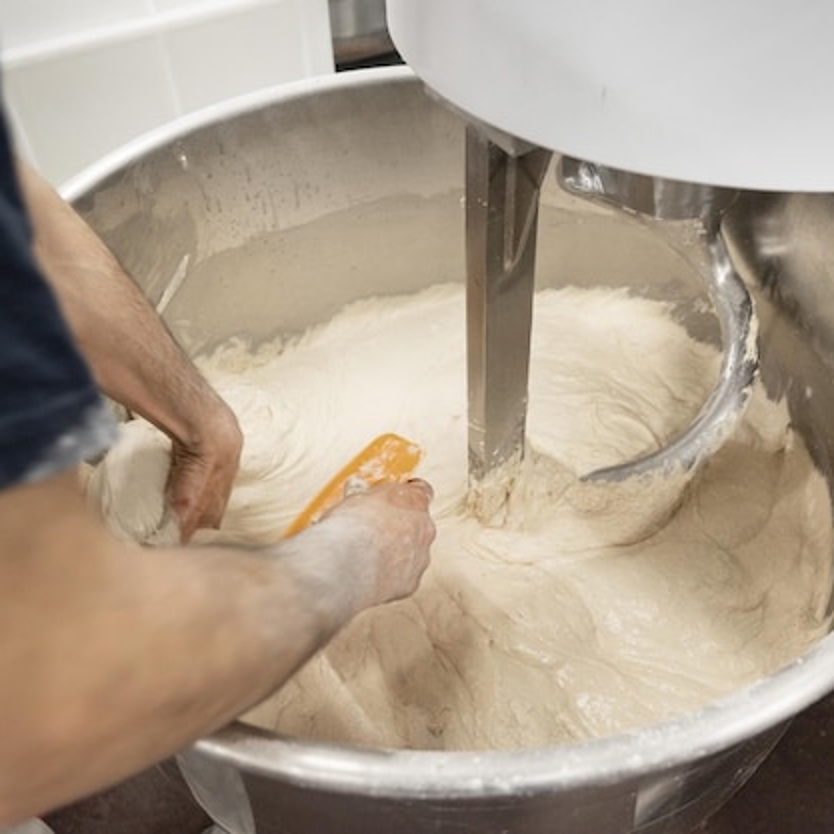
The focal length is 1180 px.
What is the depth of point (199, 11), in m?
0.881
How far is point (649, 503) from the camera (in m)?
0.842
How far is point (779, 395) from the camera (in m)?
0.905
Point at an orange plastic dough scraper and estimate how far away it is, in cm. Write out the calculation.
Position in the image: (363, 473)
Endpoints: (285, 533), (411, 443)
Size in the image = √((411 − 285)² + (533 − 443)²) = 155 px
Real size ≈ 12.0 cm
Depth = focal length × real size ÷ size in the image = 1180 × 12.0 ÷ 155 = 91.4 cm
